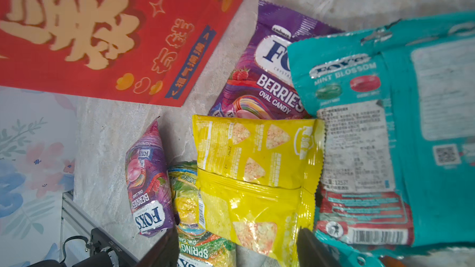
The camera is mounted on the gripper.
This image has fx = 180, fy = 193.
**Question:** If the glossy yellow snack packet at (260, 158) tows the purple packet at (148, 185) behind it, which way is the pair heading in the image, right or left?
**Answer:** right

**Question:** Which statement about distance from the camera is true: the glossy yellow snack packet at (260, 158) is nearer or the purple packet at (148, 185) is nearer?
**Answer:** the glossy yellow snack packet is nearer

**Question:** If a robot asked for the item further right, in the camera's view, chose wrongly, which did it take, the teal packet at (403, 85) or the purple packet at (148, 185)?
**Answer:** the purple packet

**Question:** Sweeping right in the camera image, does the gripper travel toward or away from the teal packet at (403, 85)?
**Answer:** toward

